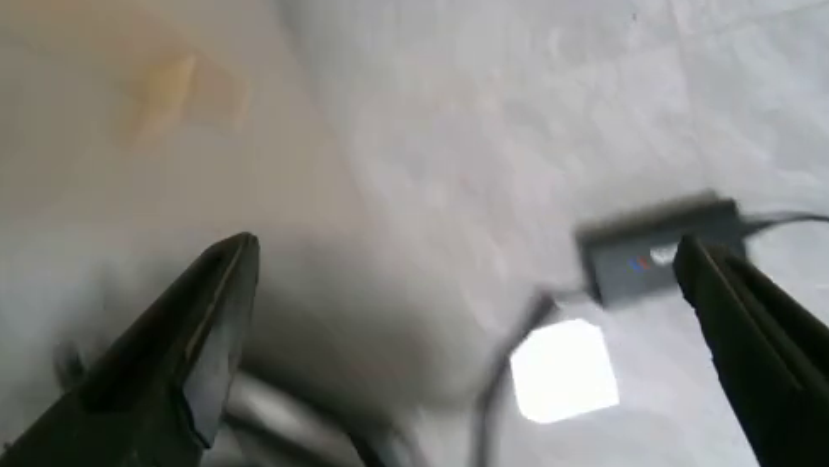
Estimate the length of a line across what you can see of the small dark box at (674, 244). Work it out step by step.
Real size: about 21.4 cm
Edge pixels: (585, 271), (742, 225)
Size in pixels = sqrt((742 - 585)^2 + (271 - 225)^2) = 164 px
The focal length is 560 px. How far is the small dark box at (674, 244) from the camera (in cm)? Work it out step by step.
Distance = focal length * real size / size in pixels = 560 * 21.4 / 164 = 73.1 cm
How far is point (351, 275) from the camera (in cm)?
77.3
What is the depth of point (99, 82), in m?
0.78
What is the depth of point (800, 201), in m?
0.73
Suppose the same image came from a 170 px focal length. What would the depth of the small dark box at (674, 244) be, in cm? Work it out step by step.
Distance = focal length * real size / size in pixels = 170 * 21.4 / 164 = 22.2 cm
